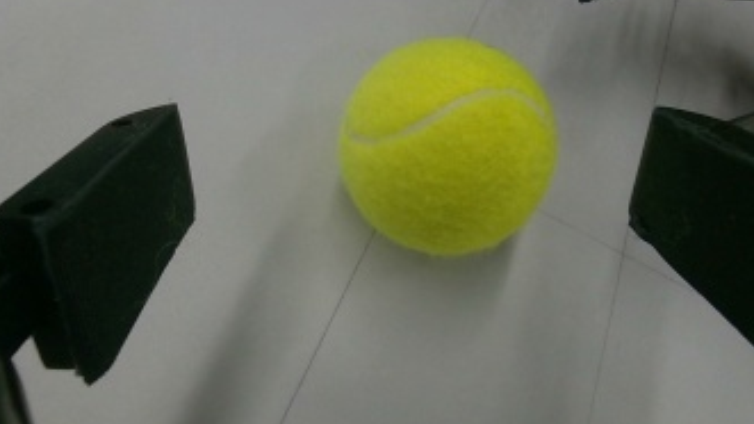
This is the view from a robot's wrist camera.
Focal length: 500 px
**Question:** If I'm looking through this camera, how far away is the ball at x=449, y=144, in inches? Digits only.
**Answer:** 4.9

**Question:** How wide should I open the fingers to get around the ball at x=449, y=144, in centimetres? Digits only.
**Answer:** 6.2

